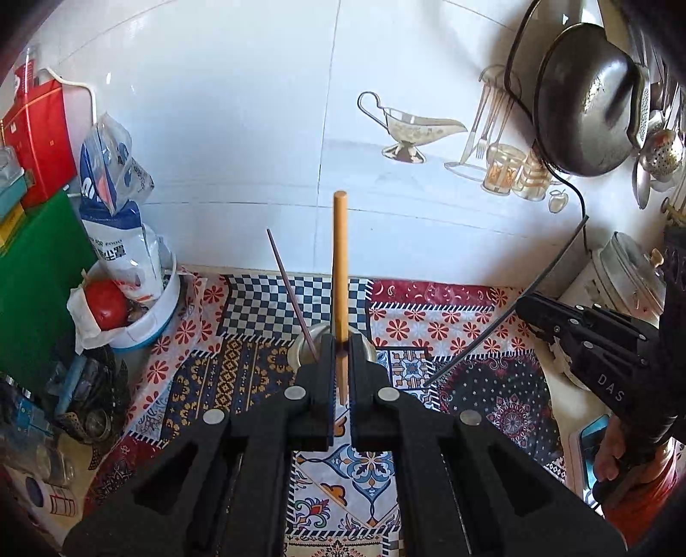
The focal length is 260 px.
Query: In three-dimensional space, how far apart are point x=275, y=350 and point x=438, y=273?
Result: 29.7 cm.
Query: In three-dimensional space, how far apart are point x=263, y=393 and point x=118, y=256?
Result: 26.2 cm.
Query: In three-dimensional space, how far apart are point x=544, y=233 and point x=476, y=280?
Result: 16.3 cm.
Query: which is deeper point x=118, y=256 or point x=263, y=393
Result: Point x=263, y=393.
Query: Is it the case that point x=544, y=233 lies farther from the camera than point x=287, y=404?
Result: Yes.
